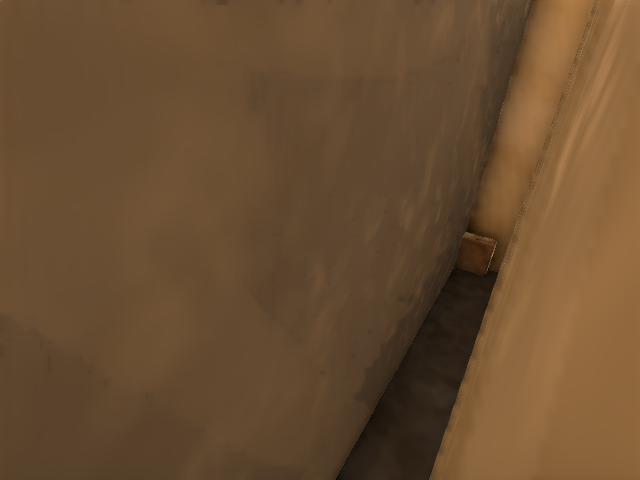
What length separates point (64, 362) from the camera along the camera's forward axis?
9.9 centimetres

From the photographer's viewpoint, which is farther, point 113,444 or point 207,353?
point 207,353

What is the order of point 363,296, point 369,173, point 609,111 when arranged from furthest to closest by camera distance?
point 363,296 > point 369,173 > point 609,111

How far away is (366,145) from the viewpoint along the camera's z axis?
8.96 inches

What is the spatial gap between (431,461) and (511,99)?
0.700 m

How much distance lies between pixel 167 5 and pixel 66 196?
2.18 inches

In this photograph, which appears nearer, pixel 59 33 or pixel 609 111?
pixel 609 111

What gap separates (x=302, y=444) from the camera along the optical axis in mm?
298

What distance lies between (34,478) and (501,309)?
0.562ft

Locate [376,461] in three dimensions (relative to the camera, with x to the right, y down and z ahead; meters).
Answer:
(0.075, 0.294, 0.476)

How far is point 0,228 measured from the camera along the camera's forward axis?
3.04 inches

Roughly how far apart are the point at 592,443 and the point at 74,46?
0.105m

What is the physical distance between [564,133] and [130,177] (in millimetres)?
159

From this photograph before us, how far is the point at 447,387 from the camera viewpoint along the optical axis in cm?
58.8

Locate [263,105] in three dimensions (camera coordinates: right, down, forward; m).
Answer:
(-0.021, -0.051, 0.136)

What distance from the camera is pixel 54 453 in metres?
0.104

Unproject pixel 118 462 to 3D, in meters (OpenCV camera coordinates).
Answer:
(-0.071, 0.079, 0.127)

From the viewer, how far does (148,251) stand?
0.365 feet

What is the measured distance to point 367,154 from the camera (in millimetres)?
233

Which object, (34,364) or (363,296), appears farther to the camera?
(363,296)

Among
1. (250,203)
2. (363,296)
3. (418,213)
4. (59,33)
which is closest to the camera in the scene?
(59,33)

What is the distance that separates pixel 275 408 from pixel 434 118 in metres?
0.287

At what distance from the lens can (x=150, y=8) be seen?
0.296 ft
